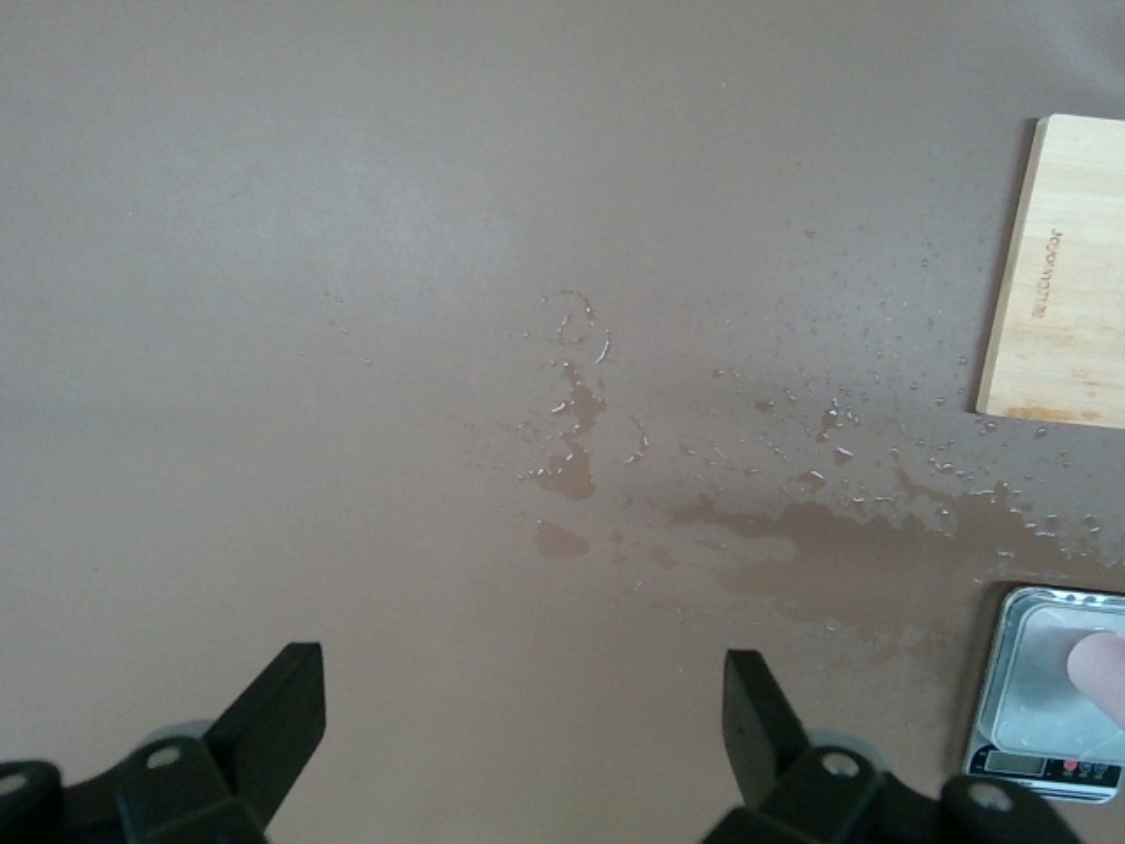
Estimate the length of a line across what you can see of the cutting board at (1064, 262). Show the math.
Real size ≈ 24.2 cm
Edge pixels: (1050, 421), (1078, 116)
Apparent size = √((1078 − 1050)² + (421 − 116)²) = 306 px
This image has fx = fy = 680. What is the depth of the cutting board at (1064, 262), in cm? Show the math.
Distance from the camera = focal length × real size ÷ apparent size = 680 × 24.2 ÷ 306 = 53.8 cm
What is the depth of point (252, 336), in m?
0.572
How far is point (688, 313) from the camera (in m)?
0.569
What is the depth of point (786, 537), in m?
0.605
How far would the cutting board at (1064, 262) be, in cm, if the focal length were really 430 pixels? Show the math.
Distance from the camera = focal length × real size ÷ apparent size = 430 × 24.2 ÷ 306 = 34.0 cm
